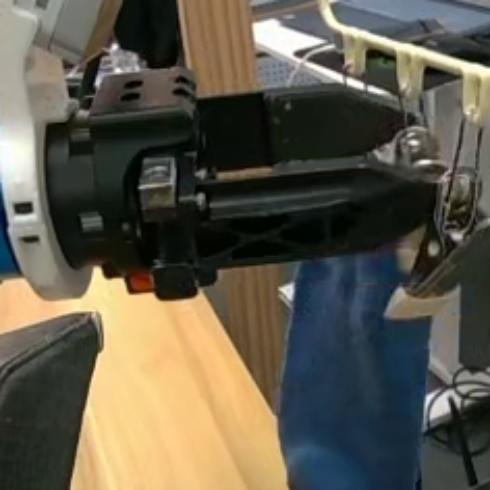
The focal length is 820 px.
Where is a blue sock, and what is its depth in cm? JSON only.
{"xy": [356, 364], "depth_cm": 33.3}
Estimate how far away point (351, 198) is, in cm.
21.5
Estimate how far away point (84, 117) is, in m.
0.23
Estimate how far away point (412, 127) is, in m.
0.25
